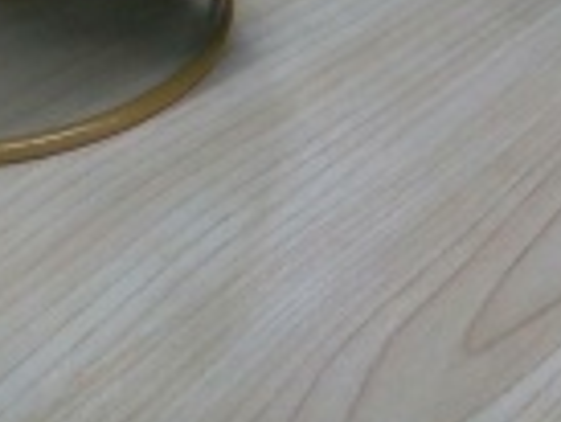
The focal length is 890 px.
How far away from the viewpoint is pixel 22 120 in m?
0.213

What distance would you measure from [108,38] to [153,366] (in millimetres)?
113

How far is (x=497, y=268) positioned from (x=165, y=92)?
9.0 centimetres

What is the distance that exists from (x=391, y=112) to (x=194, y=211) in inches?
2.56

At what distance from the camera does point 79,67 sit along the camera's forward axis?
23.2 cm

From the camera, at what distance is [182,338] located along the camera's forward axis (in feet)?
0.564

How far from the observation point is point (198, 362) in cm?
16.8

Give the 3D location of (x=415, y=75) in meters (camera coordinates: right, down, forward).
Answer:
(0.035, -0.036, 0.250)

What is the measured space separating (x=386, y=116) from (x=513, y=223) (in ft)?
0.145

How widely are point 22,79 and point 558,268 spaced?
0.137 metres

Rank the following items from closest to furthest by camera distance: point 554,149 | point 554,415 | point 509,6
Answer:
1. point 554,415
2. point 554,149
3. point 509,6

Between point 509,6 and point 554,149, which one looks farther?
point 509,6

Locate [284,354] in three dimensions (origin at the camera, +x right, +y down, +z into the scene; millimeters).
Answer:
(0, 28, 173)

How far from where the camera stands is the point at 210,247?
0.627ft

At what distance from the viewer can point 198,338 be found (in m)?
0.172

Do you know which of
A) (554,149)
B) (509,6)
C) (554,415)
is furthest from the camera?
(509,6)

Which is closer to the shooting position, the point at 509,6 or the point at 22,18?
the point at 22,18

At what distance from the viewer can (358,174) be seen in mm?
215

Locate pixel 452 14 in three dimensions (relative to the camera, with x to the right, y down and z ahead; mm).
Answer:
(50, -58, 277)

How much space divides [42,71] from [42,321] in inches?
3.35

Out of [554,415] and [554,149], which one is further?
[554,149]

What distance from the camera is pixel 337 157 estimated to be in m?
0.219

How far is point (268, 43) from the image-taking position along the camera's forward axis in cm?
25.3
